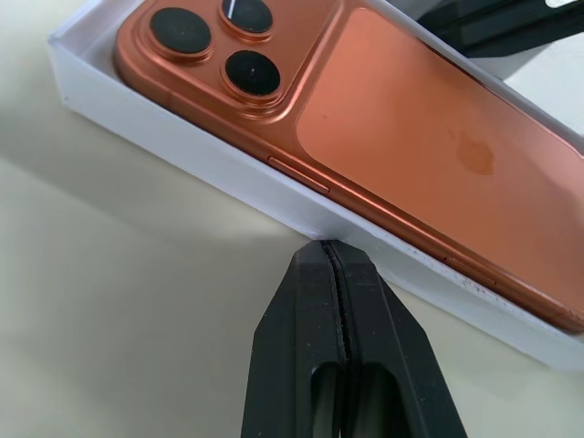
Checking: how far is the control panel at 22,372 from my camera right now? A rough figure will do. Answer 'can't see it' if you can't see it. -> can't see it
Can you estimate how far pixel 158,225 is from the shallow white box at 227,172? A rough figure will do. Answer 'can't see it' if you can't see it. -> About 2 centimetres, straight-line.
